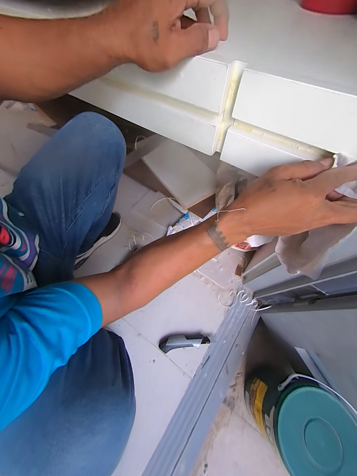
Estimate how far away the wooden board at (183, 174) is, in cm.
73.1
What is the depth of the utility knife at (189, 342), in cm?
49.8
